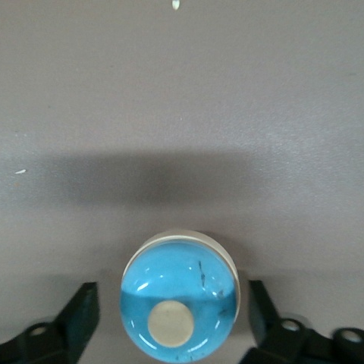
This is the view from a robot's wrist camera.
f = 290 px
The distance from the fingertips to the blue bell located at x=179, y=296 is 4.1 centimetres.
